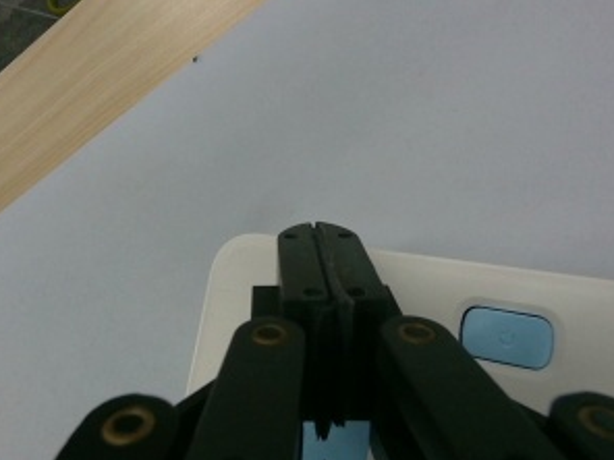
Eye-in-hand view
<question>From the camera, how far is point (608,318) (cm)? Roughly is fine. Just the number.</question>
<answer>10</answer>
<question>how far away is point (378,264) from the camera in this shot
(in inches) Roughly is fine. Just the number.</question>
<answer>4</answer>
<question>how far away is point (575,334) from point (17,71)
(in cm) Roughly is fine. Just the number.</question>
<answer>28</answer>
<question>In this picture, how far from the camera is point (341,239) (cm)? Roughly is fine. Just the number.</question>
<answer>10</answer>
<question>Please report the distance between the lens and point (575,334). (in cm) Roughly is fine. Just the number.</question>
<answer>10</answer>
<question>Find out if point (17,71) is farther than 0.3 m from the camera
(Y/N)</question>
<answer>N</answer>
